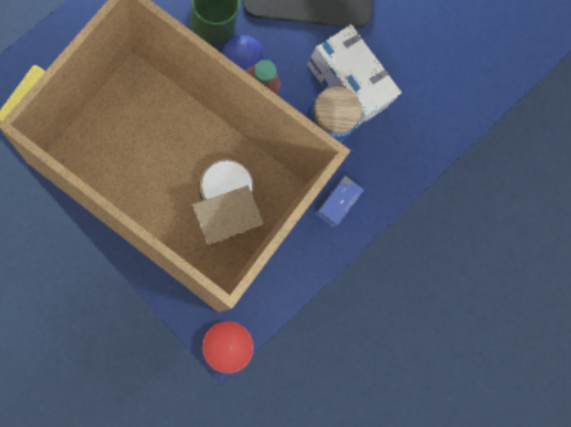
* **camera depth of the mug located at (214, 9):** 120.3 centimetres
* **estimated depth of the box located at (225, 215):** 108.3 centimetres
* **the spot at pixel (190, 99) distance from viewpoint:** 117.3 centimetres
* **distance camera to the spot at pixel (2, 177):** 171.0 centimetres
